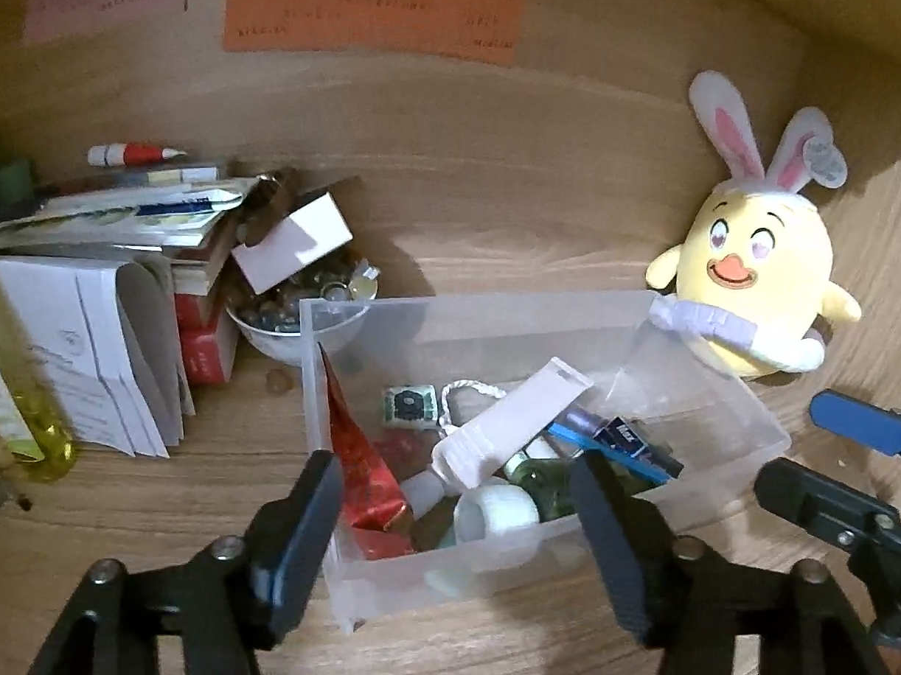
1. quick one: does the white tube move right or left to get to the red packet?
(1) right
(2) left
2
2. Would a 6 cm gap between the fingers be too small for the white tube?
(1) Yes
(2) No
2
